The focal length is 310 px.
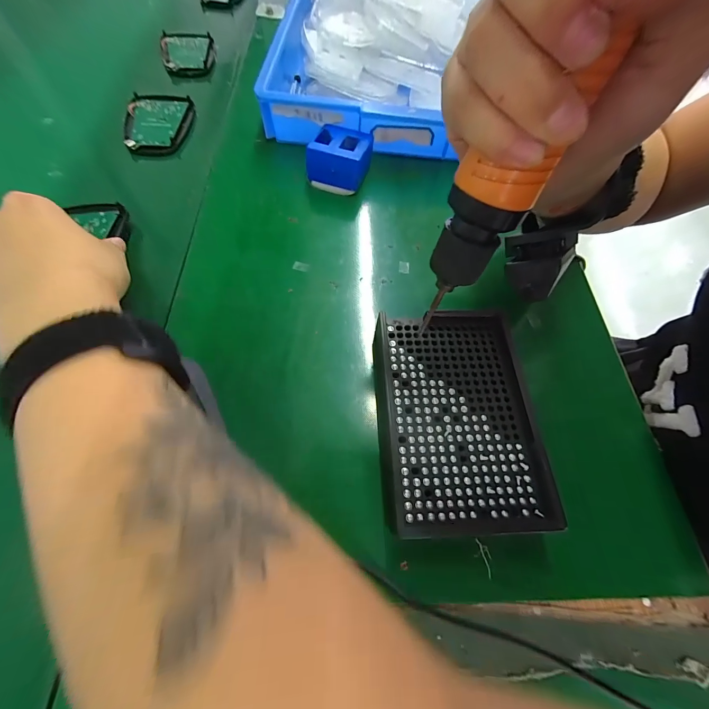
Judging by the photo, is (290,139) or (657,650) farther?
(290,139)

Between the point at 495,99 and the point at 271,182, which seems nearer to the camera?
the point at 495,99

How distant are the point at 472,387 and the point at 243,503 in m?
0.167

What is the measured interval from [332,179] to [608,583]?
1.256 ft

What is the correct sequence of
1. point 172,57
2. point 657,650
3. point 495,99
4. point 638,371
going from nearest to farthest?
point 495,99 → point 657,650 → point 638,371 → point 172,57

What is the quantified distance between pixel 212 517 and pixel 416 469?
132mm

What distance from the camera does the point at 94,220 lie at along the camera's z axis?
250mm

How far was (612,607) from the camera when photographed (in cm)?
17.1

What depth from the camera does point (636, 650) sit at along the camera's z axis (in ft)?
0.528

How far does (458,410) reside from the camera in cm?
19.9

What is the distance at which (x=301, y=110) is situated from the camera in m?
0.297

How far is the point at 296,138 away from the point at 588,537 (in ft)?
1.462

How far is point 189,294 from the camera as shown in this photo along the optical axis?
239mm

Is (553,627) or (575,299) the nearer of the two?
(553,627)

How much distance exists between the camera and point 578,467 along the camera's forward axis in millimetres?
285

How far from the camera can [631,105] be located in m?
0.103

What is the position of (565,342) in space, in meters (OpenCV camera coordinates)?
(0.219, -0.013, 0.325)

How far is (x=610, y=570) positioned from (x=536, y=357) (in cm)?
19.2

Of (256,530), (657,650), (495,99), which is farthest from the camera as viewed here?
(657,650)

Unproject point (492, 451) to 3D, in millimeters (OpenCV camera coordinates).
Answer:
(83, 58, 189)

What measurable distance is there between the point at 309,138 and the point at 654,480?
439 mm

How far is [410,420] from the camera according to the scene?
0.194 meters

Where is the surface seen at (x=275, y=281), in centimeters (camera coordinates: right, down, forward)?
(-6.3, -5.9, 25.1)
